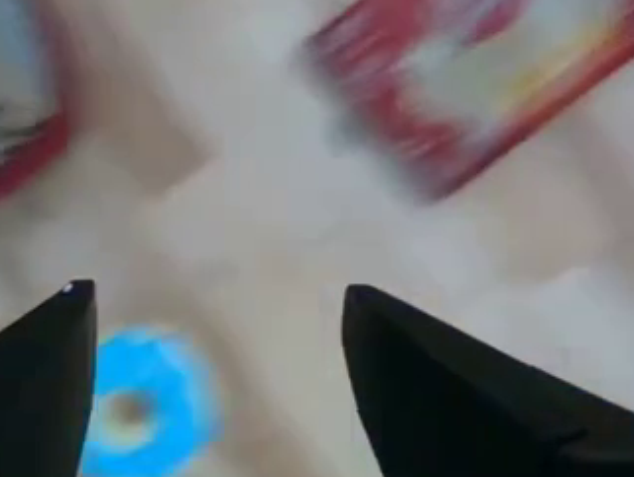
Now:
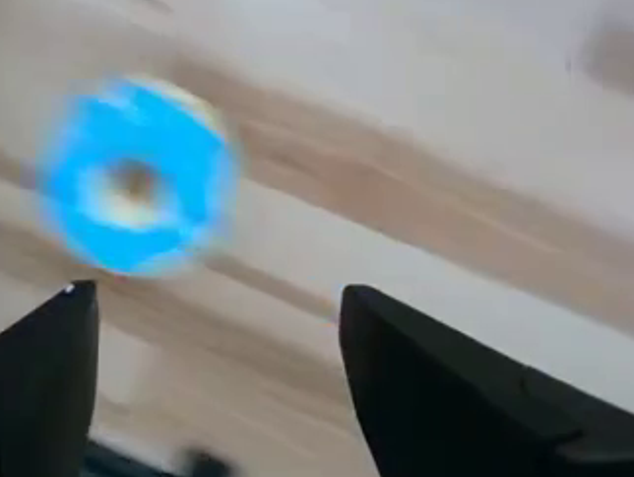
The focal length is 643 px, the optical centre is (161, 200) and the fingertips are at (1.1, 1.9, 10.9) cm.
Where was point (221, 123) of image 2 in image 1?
[212, 382]
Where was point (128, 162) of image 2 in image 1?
[132, 389]
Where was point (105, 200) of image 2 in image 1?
[104, 423]
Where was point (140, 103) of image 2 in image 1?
[159, 352]
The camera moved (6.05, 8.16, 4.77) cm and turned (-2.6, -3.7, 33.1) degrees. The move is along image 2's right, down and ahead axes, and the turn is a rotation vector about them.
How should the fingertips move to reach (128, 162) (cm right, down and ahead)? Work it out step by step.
In image 1: (132, 389)
Lens distortion: small
With the camera's turn undone = (132, 389) rotated by (2.6, 3.7, -33.1) degrees = (270, 334)
Disparity in y = 334 - 162 = 172 px
Pixels from centre = 334 - 200 = 134 px
Depth = (focal length * move down - pixels from centre * move ahead) / disparity = (643 * 8.16 - 134 * 4.77) / 172 = (5246.88 - 639.18) / 172 = 4607.7 / 172 = 26.8 cm
Right of the camera = (x - centre x) * depth / focal length = (128 - 161) * 26.8 / 643 = -1.4 cm
Down from the camera = (y - centre y) * depth / focal length = (162 - 200) * 26.8 / 643 = -1.6 cm
From the fingertips = (right, down, depth) - fingertips = (-1.4, -1.6, 26.8) - (1.1, 1.9, 10.9) = (-2.5, -3.5, 15.9) cm
Between the fingers? no
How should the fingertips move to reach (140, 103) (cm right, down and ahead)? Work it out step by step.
In image 1: (159, 352)
Lens distortion: small
With the camera's turn undone = (159, 352) rotated by (2.6, 3.7, -33.1) degrees = (273, 289)
Disparity in y = 289 - 103 = 186 px
Pixels from centre = 289 - 200 = 89 px
Depth = (focal length * move down - pixels from centre * move ahead) / disparity = (643 * 8.16 - 89 * 4.77) / 186 = (5246.88 - 424.53) / 186 = 4822.35 / 186 = 25.9 cm
Right of the camera = (x - centre x) * depth / focal length = (140 - 161) * 25.9 / 643 = -0.8 cm
Down from the camera = (y - centre y) * depth / focal length = (103 - 200) * 25.9 / 643 = -3.9 cm
From the fingertips = (right, down, depth) - fingertips = (-0.8, -3.9, 25.9) - (1.1, 1.9, 10.9) = (-1.9, -5.8, 15.0) cm
Between the fingers? no
